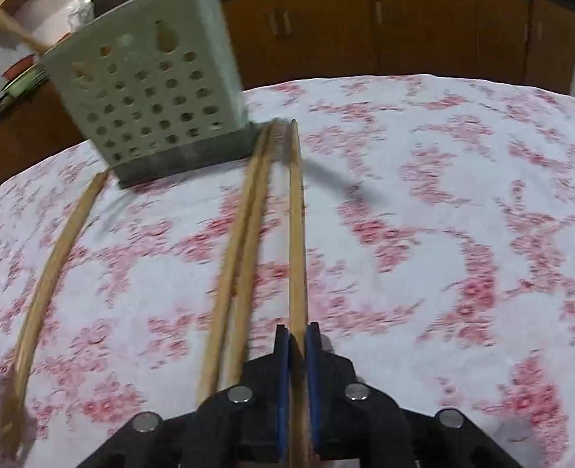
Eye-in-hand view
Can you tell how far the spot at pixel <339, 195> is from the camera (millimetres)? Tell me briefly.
The spot at pixel <339, 195> has a depth from the camera of 185 mm.

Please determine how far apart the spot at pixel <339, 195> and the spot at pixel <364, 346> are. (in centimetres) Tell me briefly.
From the spot at pixel <339, 195> to the spot at pixel <364, 346> it is 9.5 cm.

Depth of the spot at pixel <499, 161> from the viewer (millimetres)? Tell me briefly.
The distance between the lens and the spot at pixel <499, 161> is 185 mm.

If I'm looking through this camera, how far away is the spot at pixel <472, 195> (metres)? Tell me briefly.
The distance between the lens and the spot at pixel <472, 195> is 0.167 m.

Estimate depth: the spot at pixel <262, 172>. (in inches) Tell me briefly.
Along the camera's viewing axis, the spot at pixel <262, 172> is 8.2 in out.

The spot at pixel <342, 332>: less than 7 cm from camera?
No

